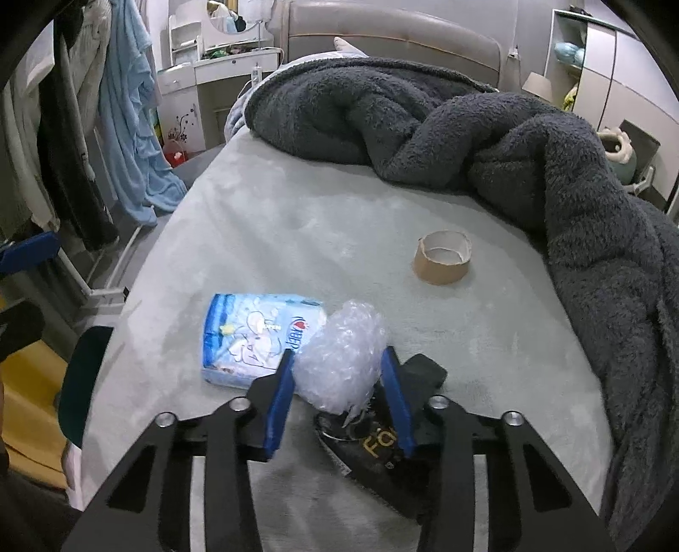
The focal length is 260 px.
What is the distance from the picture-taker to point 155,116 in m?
1.011

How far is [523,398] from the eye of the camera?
13.1 cm

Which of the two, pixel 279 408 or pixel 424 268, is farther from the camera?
pixel 424 268

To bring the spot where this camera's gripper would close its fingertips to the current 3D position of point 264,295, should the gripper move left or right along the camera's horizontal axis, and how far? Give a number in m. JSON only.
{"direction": "left", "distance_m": 0.047}

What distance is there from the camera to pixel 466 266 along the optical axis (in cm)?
18.9

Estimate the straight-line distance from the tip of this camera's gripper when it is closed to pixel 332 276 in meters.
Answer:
0.079

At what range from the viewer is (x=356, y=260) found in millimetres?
208

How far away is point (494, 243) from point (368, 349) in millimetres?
206

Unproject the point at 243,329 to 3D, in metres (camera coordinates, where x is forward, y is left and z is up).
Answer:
(0.138, 0.053, -0.024)

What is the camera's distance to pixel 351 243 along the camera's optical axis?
0.727 ft

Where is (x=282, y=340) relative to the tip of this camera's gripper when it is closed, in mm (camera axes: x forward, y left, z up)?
(6, 31, 8)

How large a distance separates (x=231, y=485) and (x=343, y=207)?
0.251m

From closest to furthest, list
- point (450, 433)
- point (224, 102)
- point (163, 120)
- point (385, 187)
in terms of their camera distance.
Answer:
point (450, 433)
point (385, 187)
point (163, 120)
point (224, 102)

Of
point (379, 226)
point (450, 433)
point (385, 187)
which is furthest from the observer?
point (385, 187)

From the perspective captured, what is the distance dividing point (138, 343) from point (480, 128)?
1.239 ft

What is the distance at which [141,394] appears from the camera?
0.121 meters

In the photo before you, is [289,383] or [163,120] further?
[163,120]

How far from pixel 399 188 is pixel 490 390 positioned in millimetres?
246

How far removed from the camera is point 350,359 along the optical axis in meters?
0.114

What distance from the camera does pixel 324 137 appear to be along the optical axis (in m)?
0.303

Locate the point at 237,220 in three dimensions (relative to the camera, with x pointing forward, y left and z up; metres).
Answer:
(0.238, 0.100, 0.065)

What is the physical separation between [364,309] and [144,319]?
0.167 m

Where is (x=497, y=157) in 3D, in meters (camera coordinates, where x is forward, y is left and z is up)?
(0.223, -0.174, 0.142)

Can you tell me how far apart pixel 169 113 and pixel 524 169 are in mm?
1730

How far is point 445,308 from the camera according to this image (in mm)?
180

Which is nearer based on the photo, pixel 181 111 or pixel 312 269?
pixel 312 269

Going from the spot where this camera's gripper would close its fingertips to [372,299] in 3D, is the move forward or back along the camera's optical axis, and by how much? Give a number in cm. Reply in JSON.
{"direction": "forward", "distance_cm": 5.3}
